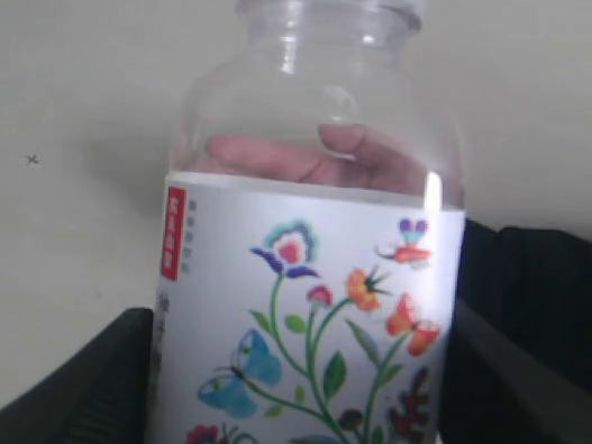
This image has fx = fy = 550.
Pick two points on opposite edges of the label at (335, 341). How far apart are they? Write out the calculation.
True span ≈ 5.2 cm
Opposite edges: (156, 327), (444, 351)
Span in pixels = √((444 − 156)² + (351 − 327)²) = 289 px
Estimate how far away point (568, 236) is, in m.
0.35
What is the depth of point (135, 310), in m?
0.11
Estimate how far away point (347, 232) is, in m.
0.09
